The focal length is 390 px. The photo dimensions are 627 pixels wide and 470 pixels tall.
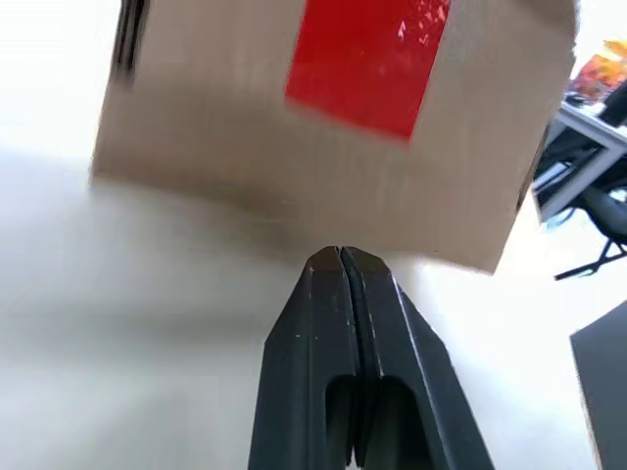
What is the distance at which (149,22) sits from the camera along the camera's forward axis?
0.277ft

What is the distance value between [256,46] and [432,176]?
61 mm

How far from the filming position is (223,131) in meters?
0.096

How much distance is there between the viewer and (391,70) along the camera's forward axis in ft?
0.338

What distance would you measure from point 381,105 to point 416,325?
6.5cm

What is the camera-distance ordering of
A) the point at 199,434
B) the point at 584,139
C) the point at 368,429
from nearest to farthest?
1. the point at 368,429
2. the point at 199,434
3. the point at 584,139

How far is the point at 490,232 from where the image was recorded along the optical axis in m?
0.123

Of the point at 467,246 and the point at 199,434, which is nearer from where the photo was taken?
the point at 199,434

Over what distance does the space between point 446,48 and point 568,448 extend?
0.439 ft

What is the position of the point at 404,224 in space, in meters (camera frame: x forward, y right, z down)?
(0.116, 0.027, -0.004)

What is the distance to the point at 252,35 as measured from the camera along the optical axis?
91 millimetres

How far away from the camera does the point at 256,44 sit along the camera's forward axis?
91 millimetres

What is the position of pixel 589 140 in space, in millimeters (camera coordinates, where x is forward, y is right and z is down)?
(950, 687, -240)

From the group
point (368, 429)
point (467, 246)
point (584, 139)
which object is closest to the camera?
point (368, 429)

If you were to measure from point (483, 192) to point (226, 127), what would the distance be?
7.8 centimetres

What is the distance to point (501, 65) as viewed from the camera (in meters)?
0.109

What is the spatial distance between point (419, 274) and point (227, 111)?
101mm

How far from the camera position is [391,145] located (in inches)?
4.36

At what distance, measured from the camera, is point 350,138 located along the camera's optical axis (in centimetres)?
10.7

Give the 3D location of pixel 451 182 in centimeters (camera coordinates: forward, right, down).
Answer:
(11.6, 4.1, -1.6)

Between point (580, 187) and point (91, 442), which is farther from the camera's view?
point (580, 187)

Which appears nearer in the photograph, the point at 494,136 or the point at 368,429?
the point at 368,429
